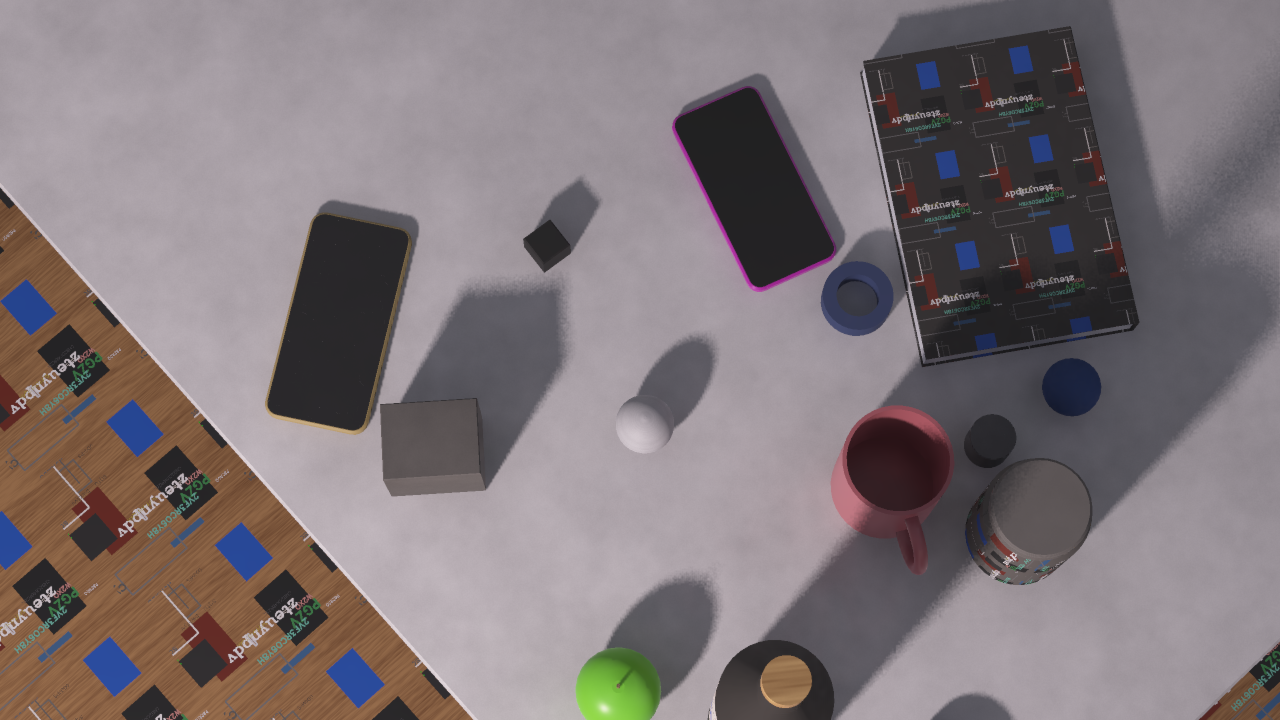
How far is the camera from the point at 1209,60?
6.192ft

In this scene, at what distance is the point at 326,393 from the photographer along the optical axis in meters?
1.815

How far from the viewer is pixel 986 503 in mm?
1707

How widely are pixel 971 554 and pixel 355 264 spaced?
19.79 inches

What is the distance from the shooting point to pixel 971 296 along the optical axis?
1.817 meters

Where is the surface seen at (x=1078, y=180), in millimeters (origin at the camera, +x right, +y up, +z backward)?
(327, 134, -1838)

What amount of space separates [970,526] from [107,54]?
743 mm

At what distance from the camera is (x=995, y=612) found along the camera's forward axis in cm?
178.9

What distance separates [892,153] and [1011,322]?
15.5 cm

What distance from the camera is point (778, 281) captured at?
1.837m

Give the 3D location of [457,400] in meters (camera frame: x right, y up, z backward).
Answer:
(-0.130, -0.029, -1.755)

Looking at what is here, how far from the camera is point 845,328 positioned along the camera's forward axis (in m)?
1.821

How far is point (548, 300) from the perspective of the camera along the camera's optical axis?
6.040 feet

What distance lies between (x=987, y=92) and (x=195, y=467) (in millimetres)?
1012
